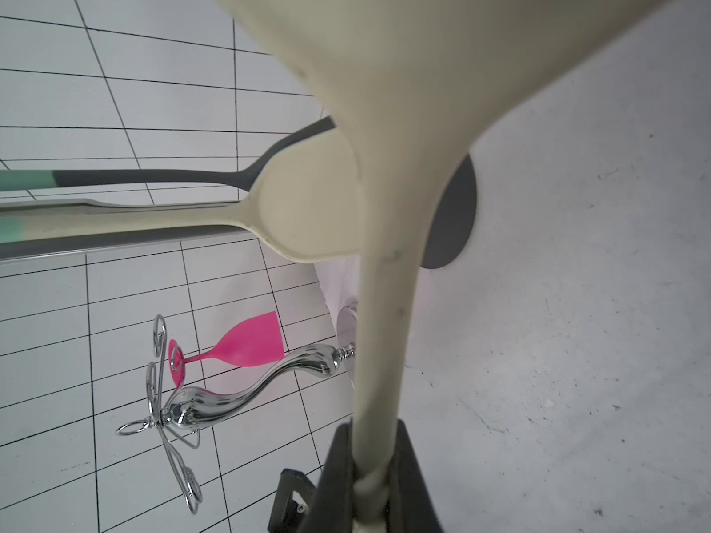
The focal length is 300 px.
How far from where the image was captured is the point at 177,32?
1.280ft

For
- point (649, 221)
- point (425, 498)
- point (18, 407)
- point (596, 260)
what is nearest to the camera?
point (425, 498)

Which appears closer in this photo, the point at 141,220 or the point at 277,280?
the point at 141,220

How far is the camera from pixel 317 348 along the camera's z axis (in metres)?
0.496

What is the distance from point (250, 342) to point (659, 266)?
0.517 meters

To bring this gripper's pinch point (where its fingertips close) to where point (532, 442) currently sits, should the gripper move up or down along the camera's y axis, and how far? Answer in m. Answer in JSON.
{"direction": "down", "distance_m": 0.091}

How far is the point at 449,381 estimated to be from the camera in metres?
0.337

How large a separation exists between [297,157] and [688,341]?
0.263 m

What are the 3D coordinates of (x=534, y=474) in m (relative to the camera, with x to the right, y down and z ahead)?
(0.158, 0.170, 0.253)

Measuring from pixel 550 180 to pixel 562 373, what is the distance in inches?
5.22

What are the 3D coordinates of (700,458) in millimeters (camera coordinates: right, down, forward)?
(189, 97, 152)

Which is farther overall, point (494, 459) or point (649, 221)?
point (494, 459)

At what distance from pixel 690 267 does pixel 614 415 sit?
10.2 centimetres

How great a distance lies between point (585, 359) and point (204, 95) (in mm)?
563

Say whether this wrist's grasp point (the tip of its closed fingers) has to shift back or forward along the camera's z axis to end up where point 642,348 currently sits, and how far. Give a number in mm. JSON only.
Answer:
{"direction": "forward", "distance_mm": 72}

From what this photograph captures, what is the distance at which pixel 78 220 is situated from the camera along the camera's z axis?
0.186 meters

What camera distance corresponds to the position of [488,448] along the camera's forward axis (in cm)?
29.9

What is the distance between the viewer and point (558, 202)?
0.195 m

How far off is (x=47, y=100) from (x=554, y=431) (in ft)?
2.211

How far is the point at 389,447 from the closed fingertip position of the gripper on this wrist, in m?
0.018

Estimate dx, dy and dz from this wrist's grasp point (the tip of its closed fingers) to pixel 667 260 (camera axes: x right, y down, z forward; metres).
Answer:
(0.162, -0.053, 0.055)

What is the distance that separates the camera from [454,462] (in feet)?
1.162

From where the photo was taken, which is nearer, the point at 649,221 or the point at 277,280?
the point at 649,221

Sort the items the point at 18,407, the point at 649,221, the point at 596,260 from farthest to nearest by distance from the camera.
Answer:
the point at 18,407, the point at 596,260, the point at 649,221

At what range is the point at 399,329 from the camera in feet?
0.226

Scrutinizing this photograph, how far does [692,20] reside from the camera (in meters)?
0.128

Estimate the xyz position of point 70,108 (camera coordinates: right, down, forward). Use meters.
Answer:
(-0.388, -0.202, 0.428)
